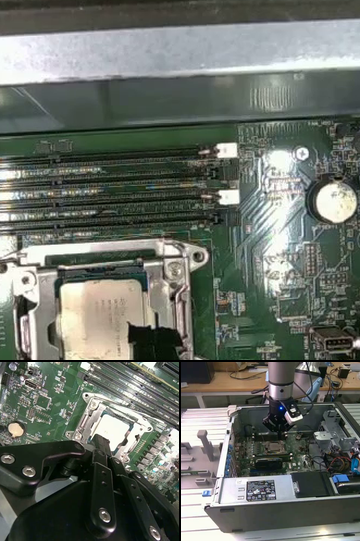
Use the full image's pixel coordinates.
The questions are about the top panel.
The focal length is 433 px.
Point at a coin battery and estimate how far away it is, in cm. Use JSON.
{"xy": [332, 200], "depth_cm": 20.6}
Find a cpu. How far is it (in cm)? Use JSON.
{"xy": [90, 323], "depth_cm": 20.2}
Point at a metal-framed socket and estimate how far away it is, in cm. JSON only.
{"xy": [34, 323], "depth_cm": 20.3}
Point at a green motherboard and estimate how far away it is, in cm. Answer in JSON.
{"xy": [282, 272], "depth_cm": 21.2}
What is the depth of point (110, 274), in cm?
20.6
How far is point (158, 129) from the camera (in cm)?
20.4
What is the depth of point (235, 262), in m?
0.212
